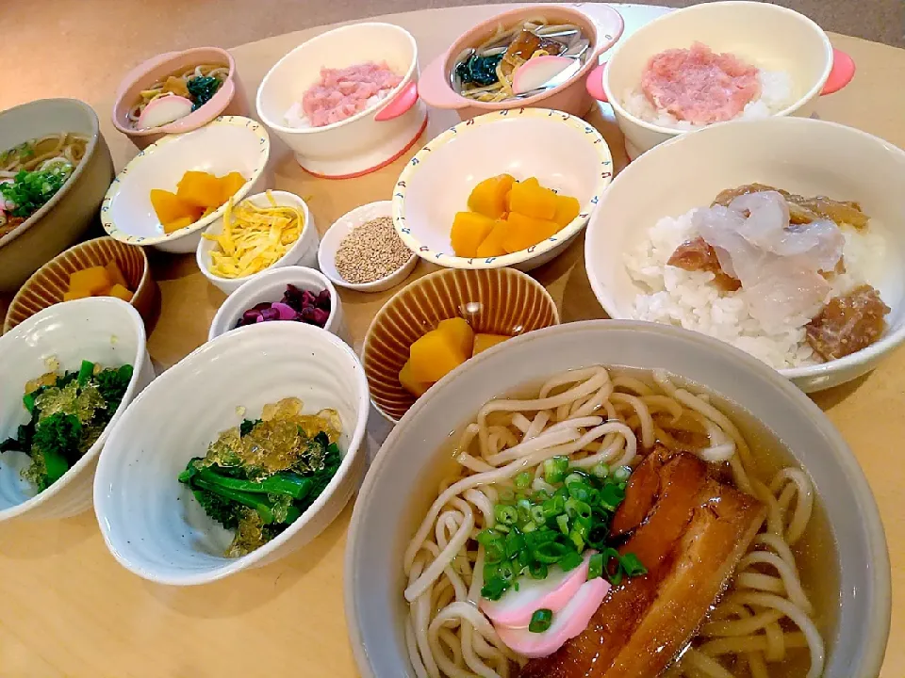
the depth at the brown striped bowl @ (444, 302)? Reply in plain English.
Close to 18.8 in.

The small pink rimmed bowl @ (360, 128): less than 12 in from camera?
no

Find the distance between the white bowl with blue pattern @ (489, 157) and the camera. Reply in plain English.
It's 21.0 in away.

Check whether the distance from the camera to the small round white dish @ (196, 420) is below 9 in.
no

